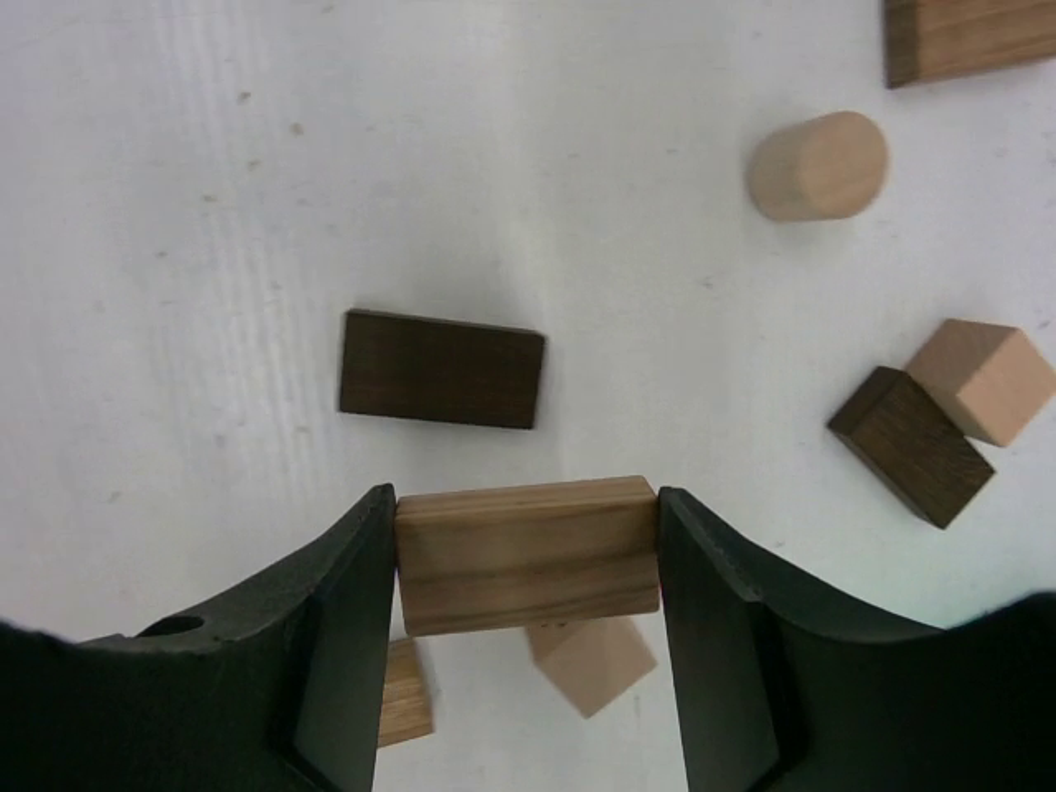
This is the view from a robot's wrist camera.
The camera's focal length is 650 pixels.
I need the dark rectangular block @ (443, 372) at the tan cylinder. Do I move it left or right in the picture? Right.
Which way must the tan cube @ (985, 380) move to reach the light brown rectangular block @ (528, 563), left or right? Left.
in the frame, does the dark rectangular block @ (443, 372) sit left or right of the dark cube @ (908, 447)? Left.
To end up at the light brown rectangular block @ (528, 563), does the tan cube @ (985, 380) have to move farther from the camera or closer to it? Closer.
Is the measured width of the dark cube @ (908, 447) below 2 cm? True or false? False.
